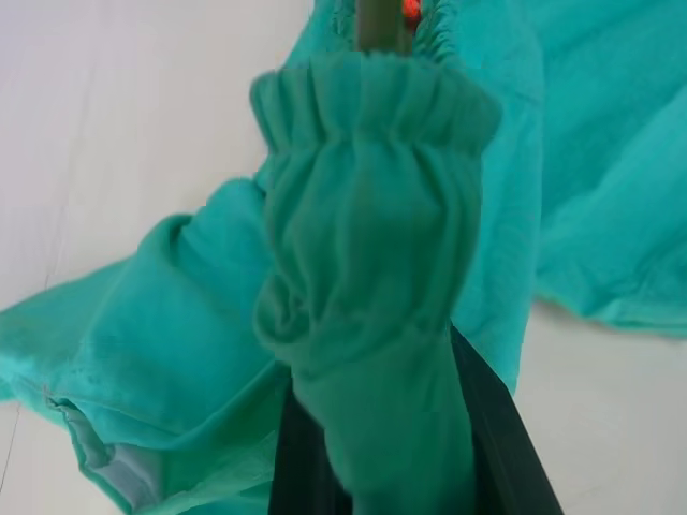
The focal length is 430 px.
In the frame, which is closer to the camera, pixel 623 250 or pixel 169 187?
pixel 623 250

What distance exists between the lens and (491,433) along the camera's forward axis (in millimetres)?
63

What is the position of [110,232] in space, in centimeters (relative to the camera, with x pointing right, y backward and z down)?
(-13.8, -24.8, -1.6)

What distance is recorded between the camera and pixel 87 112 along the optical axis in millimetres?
272

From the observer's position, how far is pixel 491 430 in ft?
0.206

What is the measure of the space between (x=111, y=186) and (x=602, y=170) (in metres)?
0.261

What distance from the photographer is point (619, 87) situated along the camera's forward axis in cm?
17.9

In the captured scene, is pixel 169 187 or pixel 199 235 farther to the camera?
pixel 169 187

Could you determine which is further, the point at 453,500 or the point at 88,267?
the point at 88,267

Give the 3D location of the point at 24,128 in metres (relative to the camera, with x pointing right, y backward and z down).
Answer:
(-0.211, -0.276, -0.087)

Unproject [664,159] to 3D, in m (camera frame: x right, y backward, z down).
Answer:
(0.133, -0.174, -0.042)

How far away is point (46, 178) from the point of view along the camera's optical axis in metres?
0.264

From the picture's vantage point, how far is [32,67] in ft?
0.948

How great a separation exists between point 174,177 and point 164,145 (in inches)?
0.93

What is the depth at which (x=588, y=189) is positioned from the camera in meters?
0.171

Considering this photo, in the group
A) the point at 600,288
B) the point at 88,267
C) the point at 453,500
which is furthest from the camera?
the point at 88,267

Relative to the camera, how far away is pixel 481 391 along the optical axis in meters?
0.069

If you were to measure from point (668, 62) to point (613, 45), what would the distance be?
0.023 meters

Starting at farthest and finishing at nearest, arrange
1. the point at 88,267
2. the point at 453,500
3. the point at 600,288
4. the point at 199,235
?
the point at 88,267 → the point at 600,288 → the point at 199,235 → the point at 453,500

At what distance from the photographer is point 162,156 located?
0.255 metres

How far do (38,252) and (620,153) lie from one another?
1.018 ft

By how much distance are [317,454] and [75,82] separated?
1.042 feet
